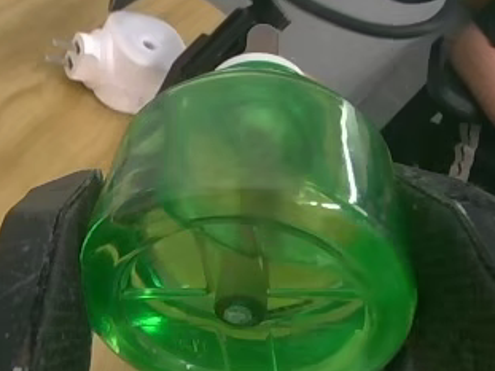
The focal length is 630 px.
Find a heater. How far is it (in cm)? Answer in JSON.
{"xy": [128, 56], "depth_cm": 36.9}
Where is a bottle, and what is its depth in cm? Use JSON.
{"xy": [244, 231], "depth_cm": 7.6}
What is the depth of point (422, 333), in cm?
8.1
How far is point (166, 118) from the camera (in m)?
0.091
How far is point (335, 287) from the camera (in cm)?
7.9
